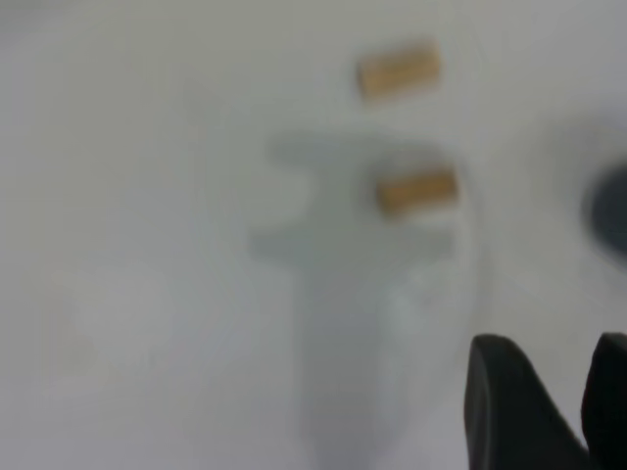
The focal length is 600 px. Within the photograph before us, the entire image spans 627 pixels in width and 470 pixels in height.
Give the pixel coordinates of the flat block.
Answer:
[398, 70]

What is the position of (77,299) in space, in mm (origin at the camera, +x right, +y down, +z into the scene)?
(-213, 51, 532)

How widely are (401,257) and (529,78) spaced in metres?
0.18

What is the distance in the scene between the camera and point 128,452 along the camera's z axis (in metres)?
0.54

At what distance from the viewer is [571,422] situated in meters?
0.50

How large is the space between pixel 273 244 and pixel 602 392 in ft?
1.33

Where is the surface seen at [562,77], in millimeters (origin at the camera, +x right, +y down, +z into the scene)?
(194, -132, 485)

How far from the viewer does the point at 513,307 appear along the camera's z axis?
1.639 feet

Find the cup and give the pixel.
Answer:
(613, 211)

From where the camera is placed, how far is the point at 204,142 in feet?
1.69

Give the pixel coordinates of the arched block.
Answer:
[415,190]

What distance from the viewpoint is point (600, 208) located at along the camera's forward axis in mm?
489

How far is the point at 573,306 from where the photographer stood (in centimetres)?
49.5

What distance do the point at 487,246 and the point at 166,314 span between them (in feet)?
0.92

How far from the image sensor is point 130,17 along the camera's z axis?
0.51m

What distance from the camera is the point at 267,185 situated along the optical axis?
0.51m

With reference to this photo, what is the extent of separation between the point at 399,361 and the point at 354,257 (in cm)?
9.7
